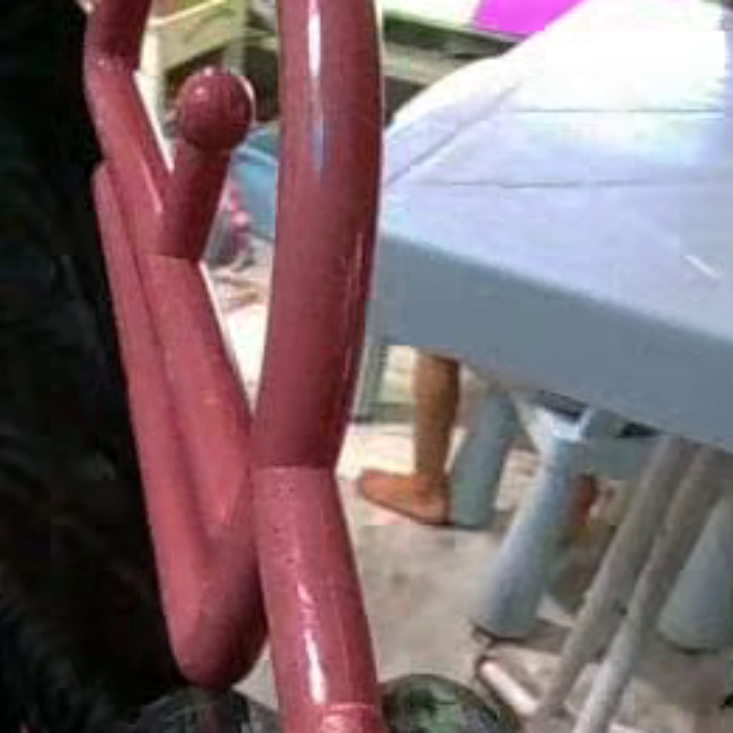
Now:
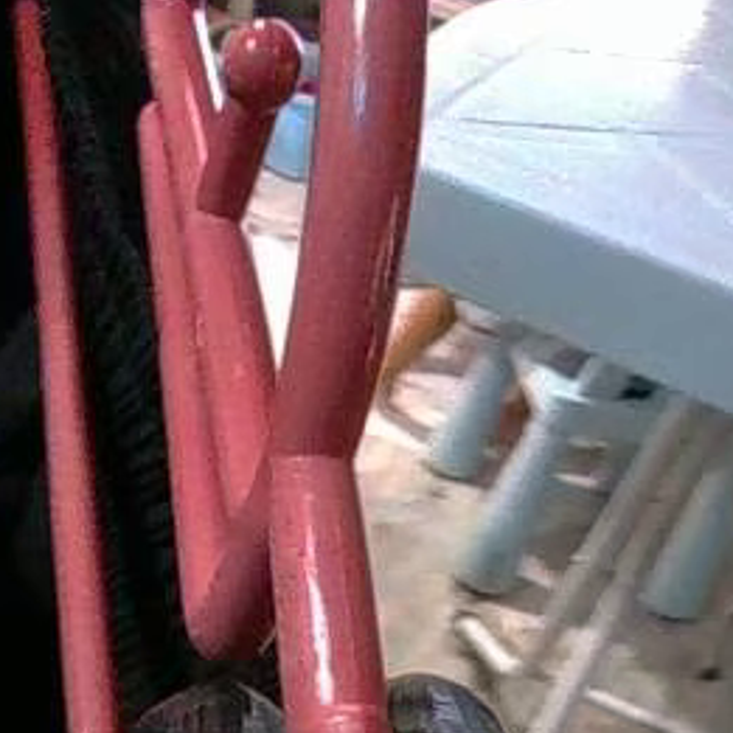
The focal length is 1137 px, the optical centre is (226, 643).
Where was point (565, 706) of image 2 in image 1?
out of view
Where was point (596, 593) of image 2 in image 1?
[612, 628]
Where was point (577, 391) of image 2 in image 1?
[579, 433]
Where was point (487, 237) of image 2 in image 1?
[451, 293]
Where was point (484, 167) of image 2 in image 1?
[444, 228]
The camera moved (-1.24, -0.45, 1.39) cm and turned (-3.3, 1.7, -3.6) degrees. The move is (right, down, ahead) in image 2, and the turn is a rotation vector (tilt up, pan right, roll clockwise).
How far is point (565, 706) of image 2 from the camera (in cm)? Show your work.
In image 1: out of view, so can't triangulate
Depth by eye ≈ 89.4 cm
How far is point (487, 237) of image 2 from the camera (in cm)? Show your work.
In image 1: (451, 293)
Lens distortion: small
Corrected for the turn = (451, 293) rotated by (3.3, -1.7, 3.6) degrees = (444, 236)
Parallax in x = 444 − 487 = -43 px
Pixels from centre = 444 − 226 = 218 px
Depth = (focal length × move right − pixels from centre × move ahead) ÷ parallax = (1137 × (-1.24) − 218 × 1.39) ÷ (-43) = (-1409.88 − 303.02) ÷ (-43) = -1712.9 ÷ (-43) = 39.8 cm
